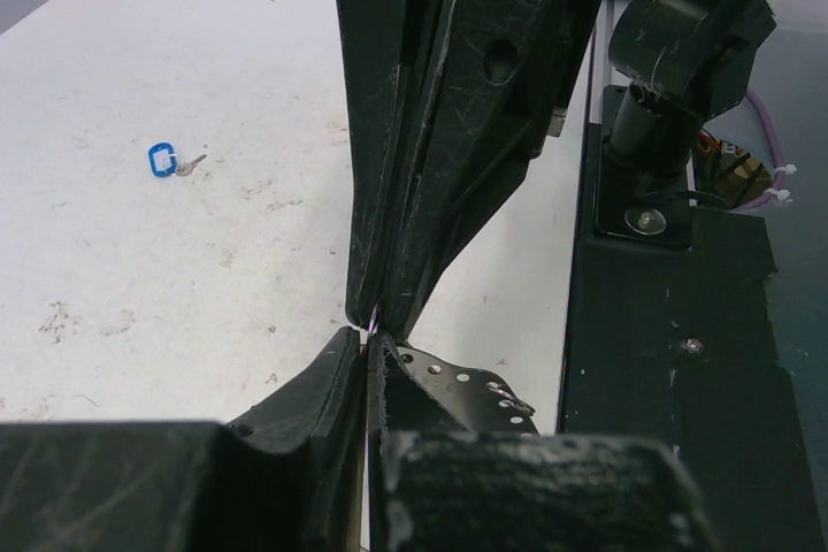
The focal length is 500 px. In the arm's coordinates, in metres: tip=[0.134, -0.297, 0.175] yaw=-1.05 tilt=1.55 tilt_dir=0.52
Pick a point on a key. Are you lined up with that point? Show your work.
Key: at (184, 167)
Where the gripper would land if it went straight down: (384, 492)
Error right in the picture ≈ -0.184 m
Error up in the picture ≈ 0.278 m
Picture right, in the arm's axes = (cos(yaw), sin(yaw)) = (cos(-1.05), sin(-1.05)) = (0.498, -0.867)
Picture up, in the arm's axes = (-sin(yaw), cos(yaw)) = (0.867, 0.498)
Move = error right × picture right + error up × picture up = -0.184 × (0.498, -0.867) + 0.278 × (0.867, 0.498) = (0.149, 0.298) m
Goal = tip + move = (0.134, -0.297) + (0.149, 0.298) = (0.283, 0.001) m
Length of the move = √(0.149² + 0.298²) = 0.333 m
Lined up (within 0.02 m)? 0.333 ≥ 0.02, so no
